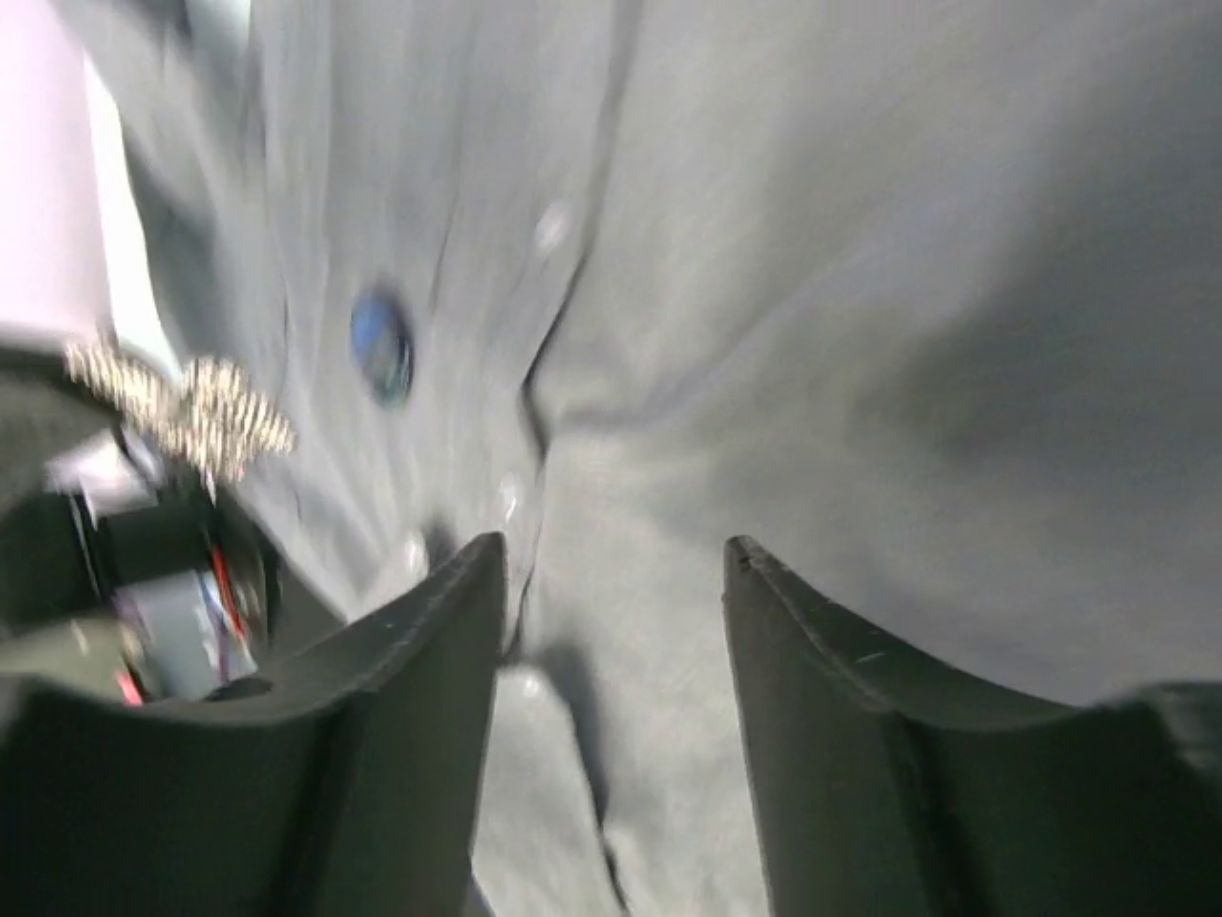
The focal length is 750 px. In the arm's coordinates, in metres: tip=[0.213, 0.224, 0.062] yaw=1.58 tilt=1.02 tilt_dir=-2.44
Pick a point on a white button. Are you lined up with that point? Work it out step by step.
White button: pixel (554, 228)
Where the gripper would land if lowered straight down: (742, 512)
Gap right in the image ~ -0.062 m
Gap up in the image ~ 0.071 m
Image right, in the arm's axes = (cos(yaw), sin(yaw)) = (cos(1.58), sin(1.58)) = (-0.009, 1.000)
Image up, in the arm's axes = (-sin(yaw), cos(yaw)) = (-1.000, -0.009)
Move = gap right * image right + gap up * image up = -0.062 * (-0.009, 1.000) + 0.071 * (-1.000, -0.009) = (-0.070, -0.063) m
Goal = tip + move = (0.213, 0.224) + (-0.070, -0.063) = (0.143, 0.161) m
Length of the move = sqrt((-0.070)**2 + (-0.063)**2) = 0.094 m
Lined up (within 0.02 m)? 0.094 >= 0.02, so no
